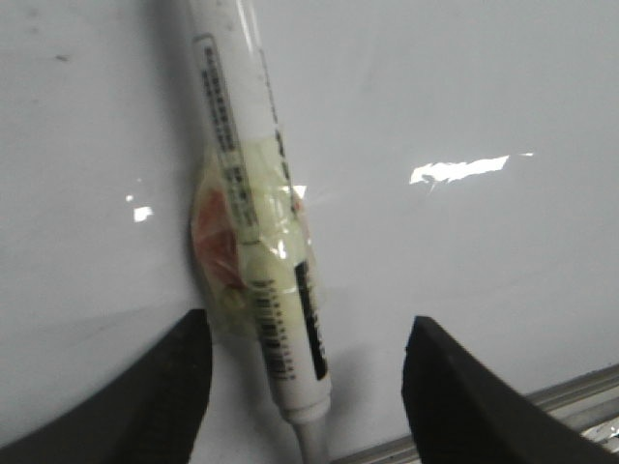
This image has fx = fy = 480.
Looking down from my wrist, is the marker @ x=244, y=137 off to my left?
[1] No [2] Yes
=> 2
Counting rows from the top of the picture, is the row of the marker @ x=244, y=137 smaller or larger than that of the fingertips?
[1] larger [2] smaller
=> 2
